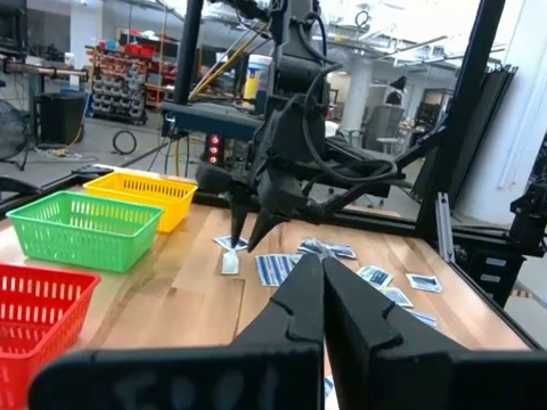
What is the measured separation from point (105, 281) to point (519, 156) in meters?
3.78

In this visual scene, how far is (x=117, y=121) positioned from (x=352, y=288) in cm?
445.9

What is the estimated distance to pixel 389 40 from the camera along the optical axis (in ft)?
11.29

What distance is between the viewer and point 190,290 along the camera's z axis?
1.498 ft

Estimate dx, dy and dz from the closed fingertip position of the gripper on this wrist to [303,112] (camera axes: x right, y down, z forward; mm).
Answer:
(18, -120, 290)

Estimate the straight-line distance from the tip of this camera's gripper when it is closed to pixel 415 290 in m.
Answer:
0.49

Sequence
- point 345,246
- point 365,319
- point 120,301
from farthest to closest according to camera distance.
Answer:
point 345,246 > point 120,301 > point 365,319

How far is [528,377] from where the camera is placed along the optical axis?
0.03m

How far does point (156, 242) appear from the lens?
56.2cm

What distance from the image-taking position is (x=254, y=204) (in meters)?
0.51

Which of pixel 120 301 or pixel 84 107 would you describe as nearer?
pixel 120 301

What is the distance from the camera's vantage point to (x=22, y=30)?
3084 millimetres

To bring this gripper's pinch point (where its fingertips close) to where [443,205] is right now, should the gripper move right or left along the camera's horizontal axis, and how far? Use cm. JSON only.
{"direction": "right", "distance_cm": 33.6}

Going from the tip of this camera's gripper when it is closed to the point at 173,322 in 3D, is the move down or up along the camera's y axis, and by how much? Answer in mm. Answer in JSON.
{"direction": "down", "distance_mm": 105}

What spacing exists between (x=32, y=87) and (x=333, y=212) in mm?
3661

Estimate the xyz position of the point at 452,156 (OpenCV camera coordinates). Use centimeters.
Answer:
(36.9, -9.9, 73.9)

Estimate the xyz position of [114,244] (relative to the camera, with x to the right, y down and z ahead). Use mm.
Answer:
(-190, 47, 451)

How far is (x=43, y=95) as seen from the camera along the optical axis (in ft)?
10.76

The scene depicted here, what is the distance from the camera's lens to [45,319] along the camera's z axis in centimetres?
35.2

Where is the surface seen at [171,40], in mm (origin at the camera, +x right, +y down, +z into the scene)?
(-1014, -1647, 3741)

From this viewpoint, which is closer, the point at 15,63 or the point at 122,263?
the point at 122,263

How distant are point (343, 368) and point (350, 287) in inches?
0.68

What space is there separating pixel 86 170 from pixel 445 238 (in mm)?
725

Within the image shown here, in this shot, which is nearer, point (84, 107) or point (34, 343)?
point (34, 343)

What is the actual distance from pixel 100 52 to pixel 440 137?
12.965 ft

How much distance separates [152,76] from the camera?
3.97m

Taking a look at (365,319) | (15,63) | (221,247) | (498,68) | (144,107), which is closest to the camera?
(365,319)
